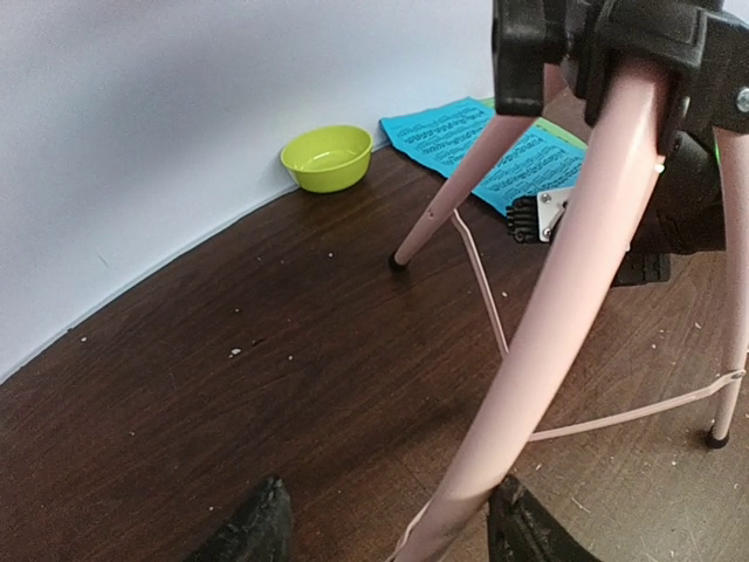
If I'm looking through this camera, how far away is the pink leg at [617, 176]? Answer in cm. Don't use digits. six centimetres
how much the gripper must go left-right, up-down and front-back for touching the tripod? Answer in cm. Don't use digits. right by four centimetres, up by ten centimetres, back by one centimetre
Exercise: find the lateral displacement from the fingertips to the pink leg at [617, 176]. Answer in cm. Don't use digits. right by four centimetres
In the gripper's frame of reference, is the pink leg at [617, 176] up or down from the jaws' axis, and how much? Answer in cm. Don't use digits. up by eight centimetres
